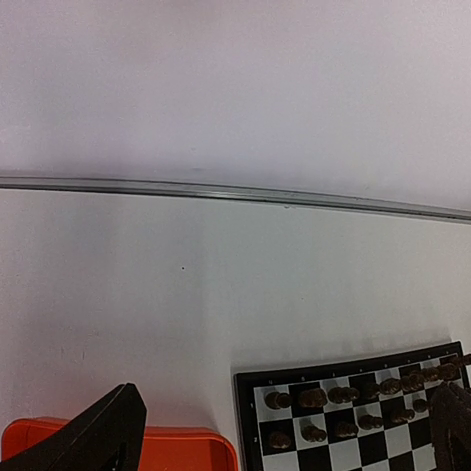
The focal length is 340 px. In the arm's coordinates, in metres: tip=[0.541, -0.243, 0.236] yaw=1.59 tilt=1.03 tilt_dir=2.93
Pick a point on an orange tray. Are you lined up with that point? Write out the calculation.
Orange tray: at (177, 454)
Going straight down, the gripper lands at: (198, 413)
Offset right in the image: about -0.017 m
Offset up in the image: about -0.040 m
Image right, in the arm's axes = (cos(yaw), sin(yaw)) = (cos(1.59), sin(1.59)) = (-0.019, 1.000)
Image up, in the arm's axes = (-sin(yaw), cos(yaw)) = (-1.000, -0.019)
Move = offset right * image right + offset up * image up = -0.017 * (-0.019, 1.000) + (-0.040) * (-1.000, -0.019) = (0.040, -0.016) m
Target = tip + move = (0.541, -0.243) + (0.040, -0.016) = (0.581, -0.259) m
Length of the move = sqrt(0.040^2 + (-0.016)^2) = 0.043 m
Lined up (within 0.02 m)? 0.043 >= 0.02, so no
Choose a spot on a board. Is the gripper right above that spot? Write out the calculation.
Board: at (392, 450)
Going straight down, the gripper lands at: (198, 413)
Offset right in the image: about 0.192 m
Offset up in the image: about -0.041 m
Image right, in the arm's axes = (cos(yaw), sin(yaw)) = (cos(1.59), sin(1.59)) = (-0.019, 1.000)
Image up, in the arm's axes = (-sin(yaw), cos(yaw)) = (-1.000, -0.019)
Move = offset right * image right + offset up * image up = 0.192 * (-0.019, 1.000) + (-0.041) * (-1.000, -0.019) = (0.037, 0.193) m
Target = tip + move = (0.541, -0.243) + (0.037, 0.193) = (0.578, -0.050) m
Length of the move = sqrt(0.037^2 + 0.193^2) = 0.197 m
Lined up (within 0.02 m)? 0.197 >= 0.02, so no
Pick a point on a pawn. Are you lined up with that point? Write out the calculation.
Pawn: at (368, 422)
Going straight down, the gripper lands at: (198, 413)
Offset right in the image: about 0.156 m
Offset up in the image: about -0.007 m
Image right, in the arm's axes = (cos(yaw), sin(yaw)) = (cos(1.59), sin(1.59)) = (-0.019, 1.000)
Image up, in the arm's axes = (-sin(yaw), cos(yaw)) = (-1.000, -0.019)
Move = offset right * image right + offset up * image up = 0.156 * (-0.019, 1.000) + (-0.007) * (-1.000, -0.019) = (0.004, 0.156) m
Target = tip + move = (0.541, -0.243) + (0.004, 0.156) = (0.545, -0.087) m
Length of the move = sqrt(0.004^2 + 0.156^2) = 0.156 m
Lined up (within 0.02 m)? 0.156 >= 0.02, so no
